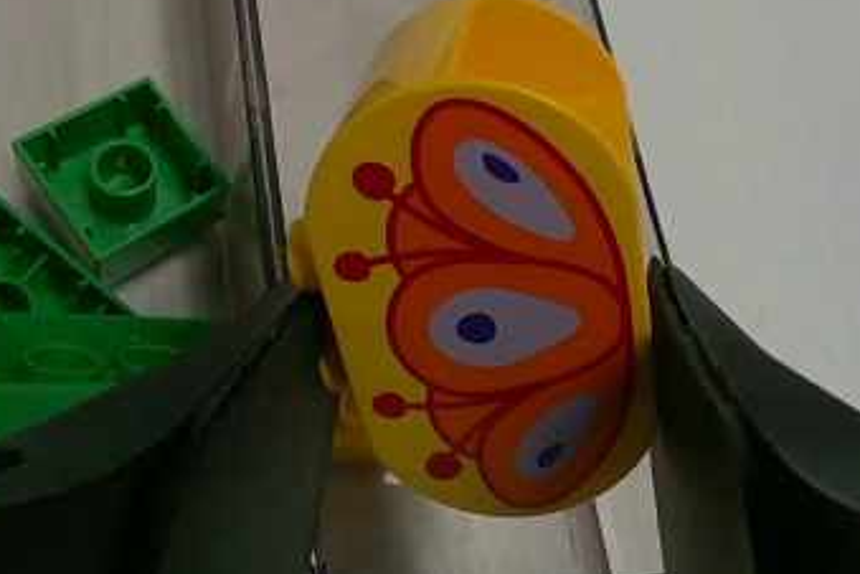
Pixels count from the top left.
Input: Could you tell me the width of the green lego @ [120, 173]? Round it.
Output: 0.03 m
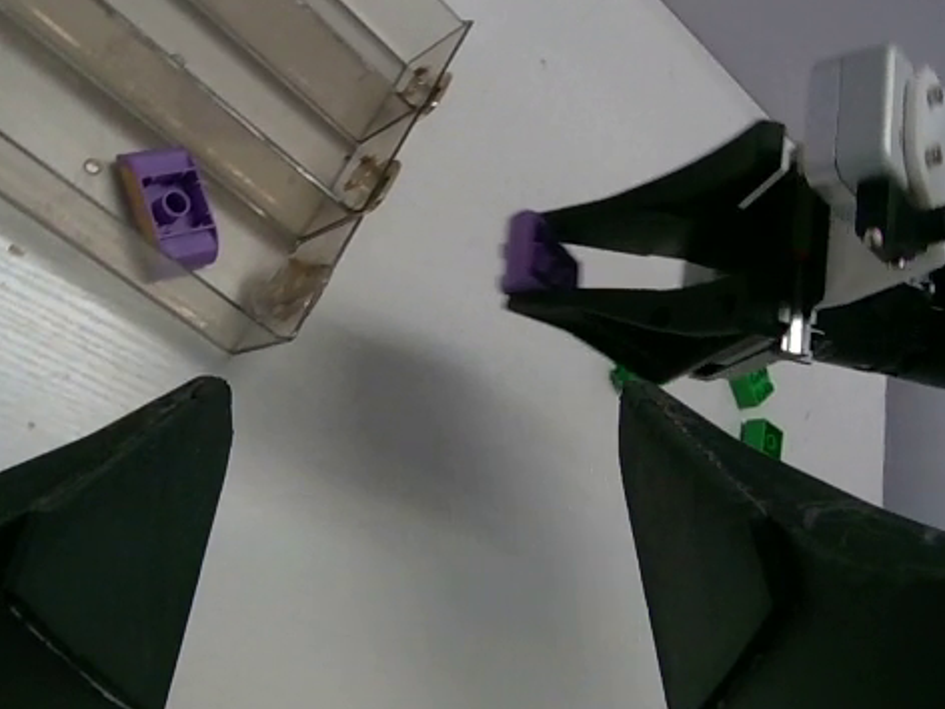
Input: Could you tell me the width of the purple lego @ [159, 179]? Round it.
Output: 0.04 m
